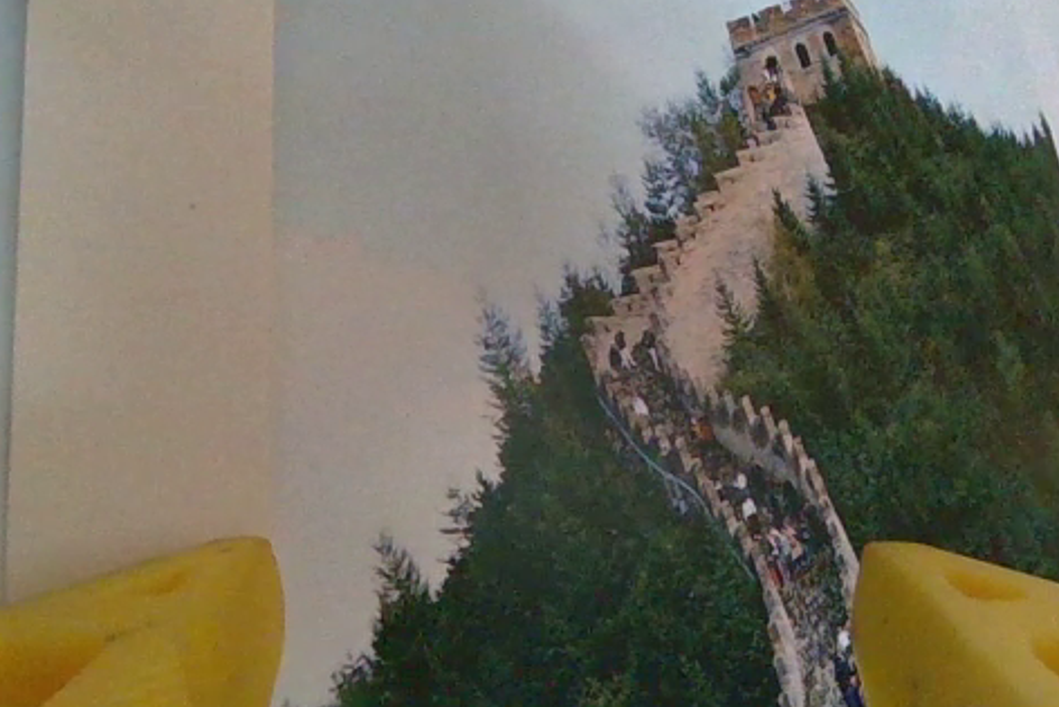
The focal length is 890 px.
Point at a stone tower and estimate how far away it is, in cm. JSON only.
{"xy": [779, 41], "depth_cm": 17.0}
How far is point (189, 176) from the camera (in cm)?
10.3
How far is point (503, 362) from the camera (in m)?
0.124
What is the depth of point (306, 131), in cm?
11.2
